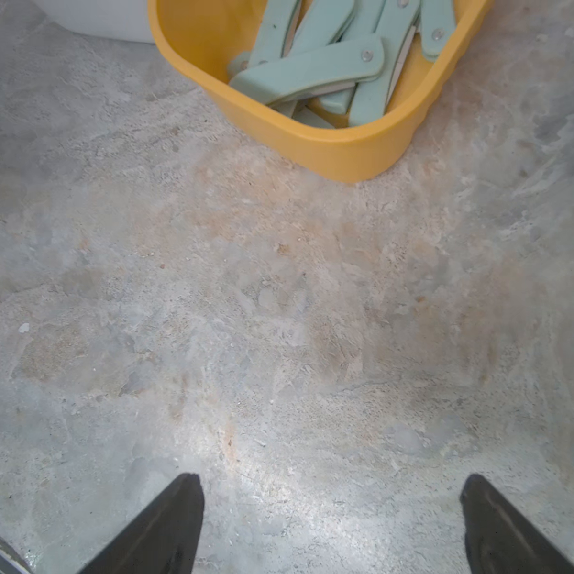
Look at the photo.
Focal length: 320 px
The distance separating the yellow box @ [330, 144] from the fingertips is 13.2 cm.
